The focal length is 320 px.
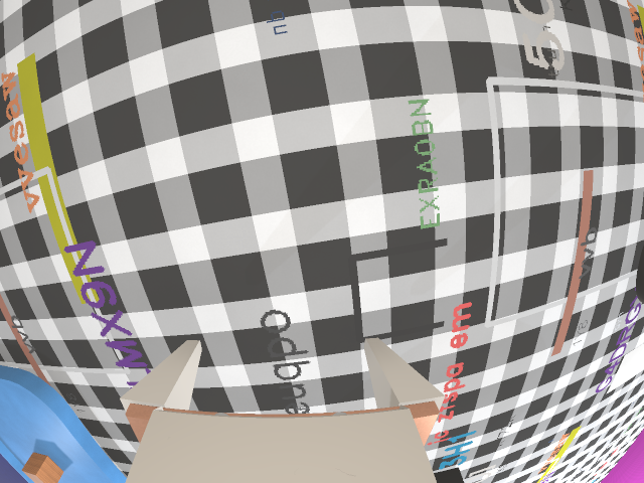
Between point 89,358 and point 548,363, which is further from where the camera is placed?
point 548,363

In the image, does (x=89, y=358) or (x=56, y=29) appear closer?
(x=56, y=29)

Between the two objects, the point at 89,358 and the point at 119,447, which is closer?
the point at 89,358

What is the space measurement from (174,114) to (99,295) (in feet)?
0.330

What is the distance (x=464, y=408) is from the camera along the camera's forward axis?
18.3 cm

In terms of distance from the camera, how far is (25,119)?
103 millimetres

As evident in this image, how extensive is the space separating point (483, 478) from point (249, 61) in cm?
37.3

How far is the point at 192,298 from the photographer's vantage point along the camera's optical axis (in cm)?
14.1

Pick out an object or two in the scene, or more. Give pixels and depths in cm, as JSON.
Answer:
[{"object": "block", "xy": [42, 469], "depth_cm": 18.0}, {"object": "tray", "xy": [27, 420], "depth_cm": 17.5}]

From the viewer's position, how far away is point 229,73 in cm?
10.9

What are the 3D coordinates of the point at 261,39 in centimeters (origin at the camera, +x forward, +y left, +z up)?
(10.6, 2.1, 7.7)

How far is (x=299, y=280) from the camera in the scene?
141 millimetres

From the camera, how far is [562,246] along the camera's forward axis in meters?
0.147

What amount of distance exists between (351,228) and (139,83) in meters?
0.108

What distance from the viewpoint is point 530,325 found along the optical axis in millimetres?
163

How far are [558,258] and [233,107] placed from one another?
18.0cm

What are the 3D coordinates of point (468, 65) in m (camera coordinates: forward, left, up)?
(0.114, -0.063, 0.073)

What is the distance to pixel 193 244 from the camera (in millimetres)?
132
